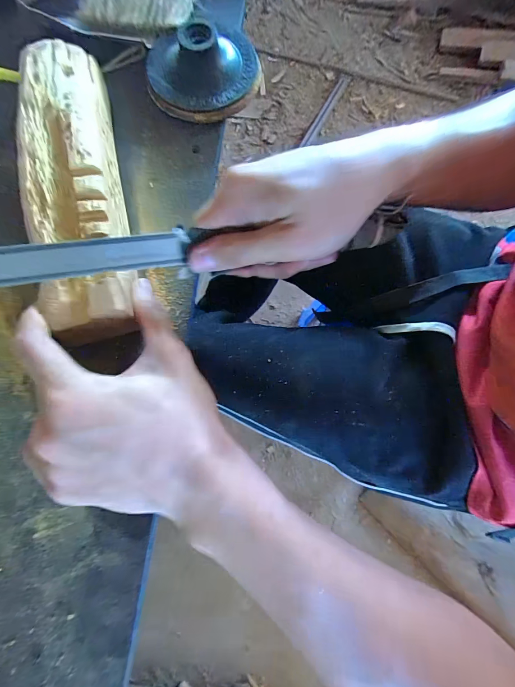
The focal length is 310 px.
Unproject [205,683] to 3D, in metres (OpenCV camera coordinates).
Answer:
(-0.128, 0.835, 0.770)

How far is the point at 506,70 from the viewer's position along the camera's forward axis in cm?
111.3

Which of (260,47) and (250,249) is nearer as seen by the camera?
(250,249)

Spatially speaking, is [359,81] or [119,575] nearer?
[119,575]

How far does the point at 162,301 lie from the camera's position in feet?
0.735

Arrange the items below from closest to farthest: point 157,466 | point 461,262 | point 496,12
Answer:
point 157,466
point 461,262
point 496,12

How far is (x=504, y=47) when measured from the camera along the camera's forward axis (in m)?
1.098

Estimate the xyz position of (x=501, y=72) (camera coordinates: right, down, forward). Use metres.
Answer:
(0.868, -0.964, 1.116)

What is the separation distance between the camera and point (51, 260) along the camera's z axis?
17.0cm

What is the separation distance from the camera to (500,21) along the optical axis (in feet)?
3.666

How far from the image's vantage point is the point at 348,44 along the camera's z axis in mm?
1198

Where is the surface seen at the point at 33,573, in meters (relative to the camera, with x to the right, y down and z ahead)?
(-0.137, 0.140, 0.191)

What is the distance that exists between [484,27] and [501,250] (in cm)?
136.6

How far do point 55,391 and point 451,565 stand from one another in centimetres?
104.3

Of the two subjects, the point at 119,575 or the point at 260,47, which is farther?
the point at 260,47

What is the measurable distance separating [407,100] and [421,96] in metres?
0.057

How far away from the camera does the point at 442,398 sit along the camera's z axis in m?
0.348

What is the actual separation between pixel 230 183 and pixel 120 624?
26.6 cm

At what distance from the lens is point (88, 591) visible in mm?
189

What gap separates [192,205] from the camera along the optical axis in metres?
0.241

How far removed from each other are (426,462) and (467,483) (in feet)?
0.147

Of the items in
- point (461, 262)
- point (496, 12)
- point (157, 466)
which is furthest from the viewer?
point (496, 12)

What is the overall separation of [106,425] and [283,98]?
1403 mm
